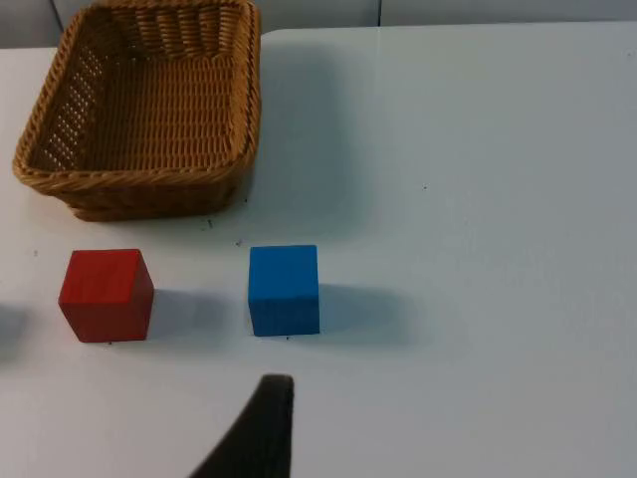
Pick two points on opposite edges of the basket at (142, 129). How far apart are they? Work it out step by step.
Physical size ≈ 20.1 cm
Edge pixels: (33, 110), (260, 110)
Size in the image = 260 − 33 = 227 px
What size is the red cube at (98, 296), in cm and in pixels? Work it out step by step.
Physical size ≈ 6.9 cm
Edge pixels: (60, 296), (152, 296)
Size in the image = 152 − 60 = 92 px
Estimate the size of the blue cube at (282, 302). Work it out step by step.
Physical size ≈ 6.8 cm
Edge pixels: (281, 246), (284, 334)
Size in the image = √((284 − 281)² + (334 − 246)²) = 88 px
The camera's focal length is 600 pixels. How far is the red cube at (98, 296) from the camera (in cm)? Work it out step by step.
Depth = focal length × physical size ÷ size in the image = 600 × 6.9 ÷ 92 = 45.0 cm
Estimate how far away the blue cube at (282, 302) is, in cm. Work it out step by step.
Depth = focal length × physical size ÷ size in the image = 600 × 6.8 ÷ 88 = 46.4 cm
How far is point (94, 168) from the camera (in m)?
0.59
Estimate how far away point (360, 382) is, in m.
0.44
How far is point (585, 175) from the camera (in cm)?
57.9
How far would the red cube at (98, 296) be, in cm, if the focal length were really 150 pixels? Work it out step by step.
Depth = focal length × physical size ÷ size in the image = 150 × 6.9 ÷ 92 = 11.2 cm
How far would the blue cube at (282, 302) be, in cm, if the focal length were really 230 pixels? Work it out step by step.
Depth = focal length × physical size ÷ size in the image = 230 × 6.8 ÷ 88 = 17.8 cm
